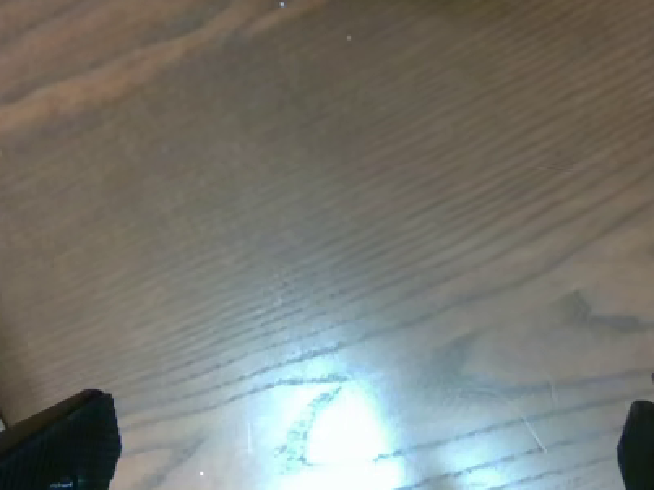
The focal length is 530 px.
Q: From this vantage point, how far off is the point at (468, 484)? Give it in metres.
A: 0.287 metres
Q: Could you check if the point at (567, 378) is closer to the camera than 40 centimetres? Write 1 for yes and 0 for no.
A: 1
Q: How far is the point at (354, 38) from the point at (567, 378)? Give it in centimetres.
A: 20.5 centimetres
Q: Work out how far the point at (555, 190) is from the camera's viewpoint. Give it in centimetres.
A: 25.4 centimetres
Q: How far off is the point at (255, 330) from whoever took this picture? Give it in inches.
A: 11.1 inches
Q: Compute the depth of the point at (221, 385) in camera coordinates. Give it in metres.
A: 0.290 metres
